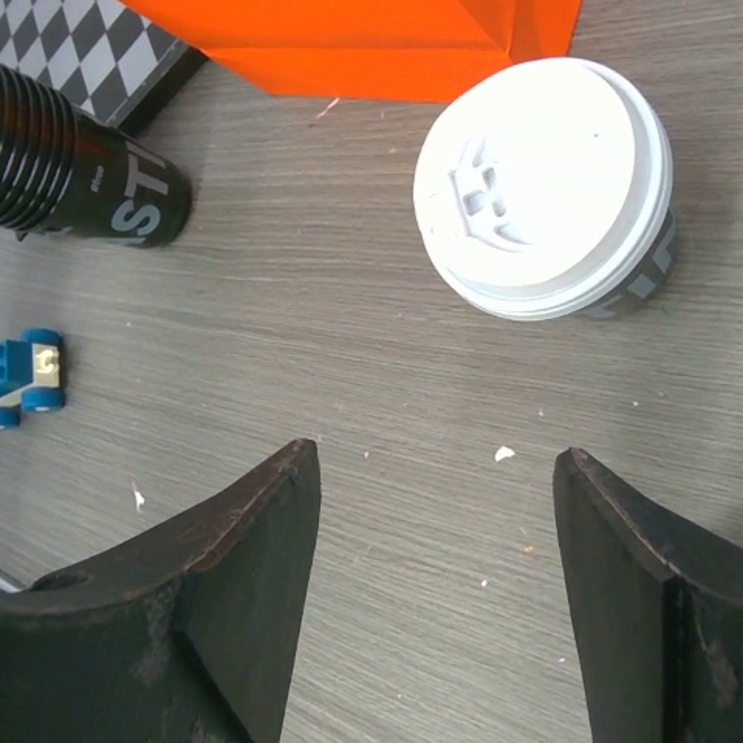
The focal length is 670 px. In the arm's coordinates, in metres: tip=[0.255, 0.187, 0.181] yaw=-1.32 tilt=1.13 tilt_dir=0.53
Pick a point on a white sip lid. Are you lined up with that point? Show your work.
White sip lid: pixel (545, 154)
Where the gripper would land if lowered straight down: (638, 480)
Gap right in the picture ≈ 0.004 m
Gap up in the picture ≈ 0.103 m
Picture right, in the arm's axes = (cos(yaw), sin(yaw)) = (cos(-1.32), sin(-1.32)) = (0.248, -0.969)
Picture up, in the arm's axes = (-sin(yaw), cos(yaw)) = (0.969, 0.248)
Move = gap right × picture right + gap up × picture up = 0.004 × (0.248, -0.969) + 0.103 × (0.969, 0.248) = (0.101, 0.022) m
Target = tip + move = (0.255, 0.187) + (0.101, 0.022) = (0.356, 0.209) m
Distance to move = √(0.101² + 0.022²) = 0.103 m
Lined up (within 0.02 m)? 0.103 ≥ 0.02, so no
